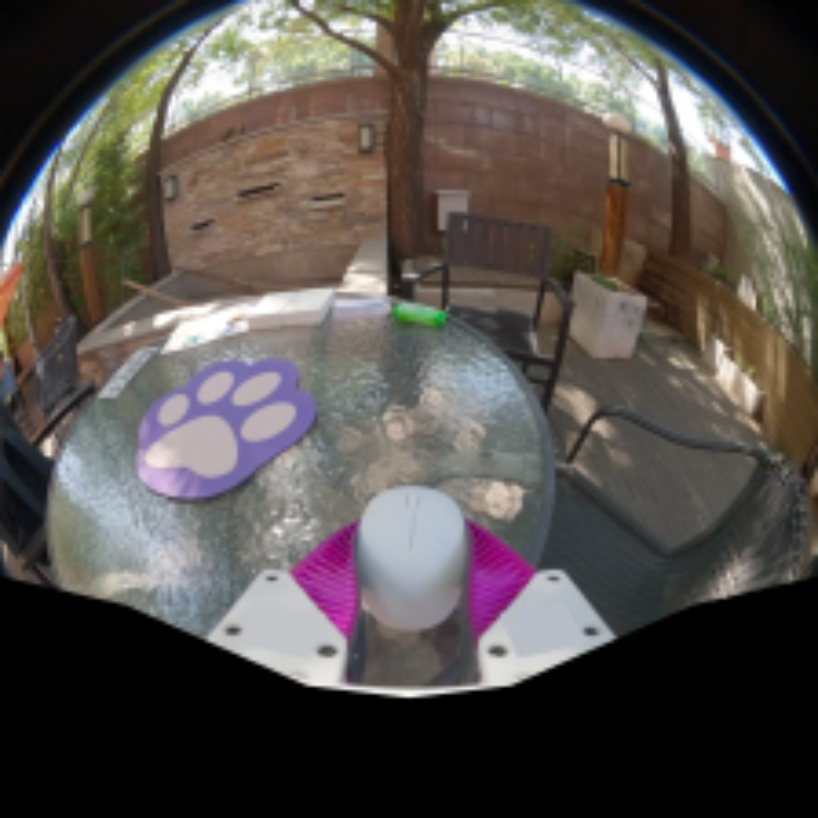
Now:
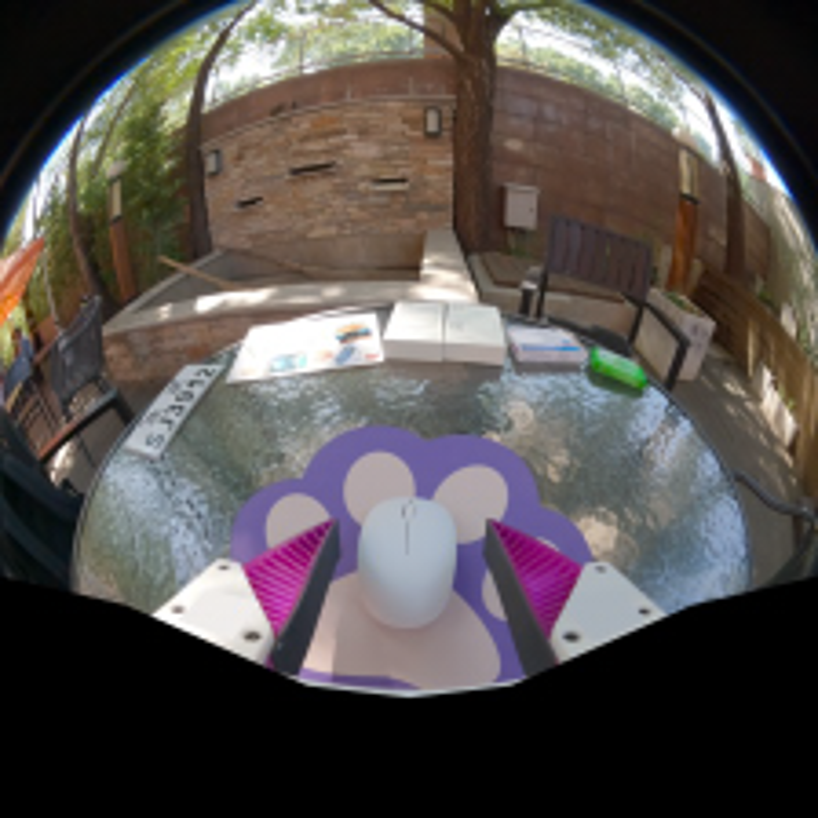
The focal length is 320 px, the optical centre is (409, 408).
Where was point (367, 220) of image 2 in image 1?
[308, 236]
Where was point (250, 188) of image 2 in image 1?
[203, 211]
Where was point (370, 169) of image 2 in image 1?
[310, 187]
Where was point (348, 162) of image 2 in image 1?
[290, 182]
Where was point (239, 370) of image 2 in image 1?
[166, 349]
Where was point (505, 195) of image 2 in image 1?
[437, 201]
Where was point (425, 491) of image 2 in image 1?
[237, 386]
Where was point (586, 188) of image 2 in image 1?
[518, 186]
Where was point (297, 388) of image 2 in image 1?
[195, 351]
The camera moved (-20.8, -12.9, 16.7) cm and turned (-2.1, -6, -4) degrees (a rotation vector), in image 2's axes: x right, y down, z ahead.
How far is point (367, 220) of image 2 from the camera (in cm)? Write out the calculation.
In image 1: (308, 236)
Lens distortion: too large to triangulate
Estimated depth ≈ 263.4 cm
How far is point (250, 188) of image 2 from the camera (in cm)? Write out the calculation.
In image 1: (203, 211)
Lens distortion: too large to triangulate
Estimated depth ≈ 234.6 cm
